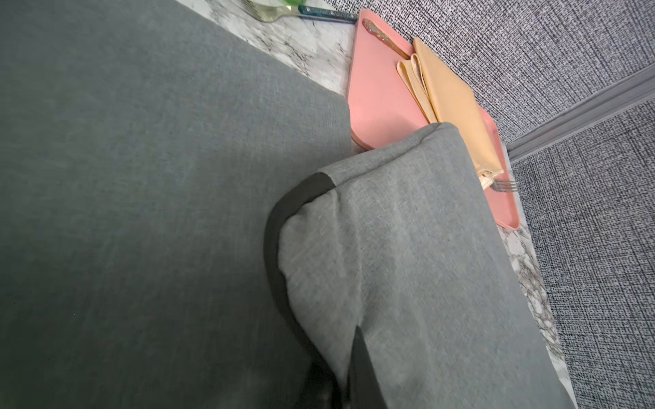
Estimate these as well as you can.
Depth reading at the spot at [130, 327]?
Answer: approximately 3.9 inches
Which one's nearer, the spot at [496, 161] or the spot at [78, 112]?
Answer: the spot at [78, 112]
Judging by depth only, is the spot at [382, 269] nearer to the viewer than the spot at [476, 336]? Yes or no?
Answer: yes
Tell me the distance from the viewpoint to the spot at [100, 270].
Answer: approximately 3.9 inches
